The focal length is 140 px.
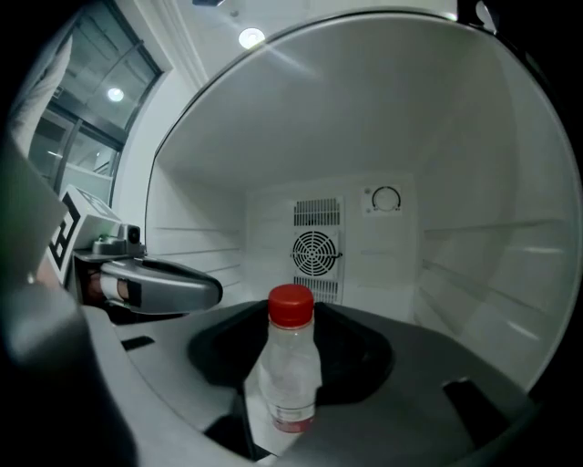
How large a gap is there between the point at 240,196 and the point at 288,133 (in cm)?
21.8

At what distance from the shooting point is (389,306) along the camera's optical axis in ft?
0.625

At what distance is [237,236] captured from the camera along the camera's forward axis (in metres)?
0.307

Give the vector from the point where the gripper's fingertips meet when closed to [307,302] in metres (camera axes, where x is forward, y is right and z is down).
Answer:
(-0.016, 0.017, -0.005)

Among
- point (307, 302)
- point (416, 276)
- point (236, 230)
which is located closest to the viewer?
point (307, 302)

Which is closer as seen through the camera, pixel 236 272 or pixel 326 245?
pixel 326 245

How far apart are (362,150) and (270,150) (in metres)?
0.121

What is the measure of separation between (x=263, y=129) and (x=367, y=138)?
4.54 inches

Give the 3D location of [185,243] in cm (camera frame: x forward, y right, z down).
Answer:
(20.1, -18.8, 1.6)

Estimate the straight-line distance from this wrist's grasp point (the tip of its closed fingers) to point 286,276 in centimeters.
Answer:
17.9

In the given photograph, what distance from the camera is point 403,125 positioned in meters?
0.093

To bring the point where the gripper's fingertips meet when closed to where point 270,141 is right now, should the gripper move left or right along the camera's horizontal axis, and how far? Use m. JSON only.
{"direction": "left", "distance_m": 0.021}

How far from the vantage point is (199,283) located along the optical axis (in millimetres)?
97

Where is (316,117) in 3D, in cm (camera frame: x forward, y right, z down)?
(10.5, 2.1, -11.0)

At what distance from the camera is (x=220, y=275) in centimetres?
26.8

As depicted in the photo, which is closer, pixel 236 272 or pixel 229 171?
pixel 229 171

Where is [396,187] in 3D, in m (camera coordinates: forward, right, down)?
(0.186, 0.167, -0.076)

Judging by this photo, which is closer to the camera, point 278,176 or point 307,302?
point 307,302

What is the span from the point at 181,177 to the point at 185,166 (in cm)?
2.6

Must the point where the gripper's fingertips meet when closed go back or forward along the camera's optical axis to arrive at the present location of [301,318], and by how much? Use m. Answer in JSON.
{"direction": "back", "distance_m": 0.019}

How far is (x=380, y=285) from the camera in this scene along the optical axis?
19.9 cm

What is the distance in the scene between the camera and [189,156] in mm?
152

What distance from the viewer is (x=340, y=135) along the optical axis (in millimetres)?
128

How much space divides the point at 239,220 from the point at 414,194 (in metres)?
0.350

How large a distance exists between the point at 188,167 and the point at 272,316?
0.244 meters

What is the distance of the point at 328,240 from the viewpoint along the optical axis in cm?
23.2

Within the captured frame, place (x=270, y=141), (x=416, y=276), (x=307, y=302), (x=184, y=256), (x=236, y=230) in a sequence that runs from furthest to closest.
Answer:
(x=236, y=230) → (x=184, y=256) → (x=416, y=276) → (x=270, y=141) → (x=307, y=302)
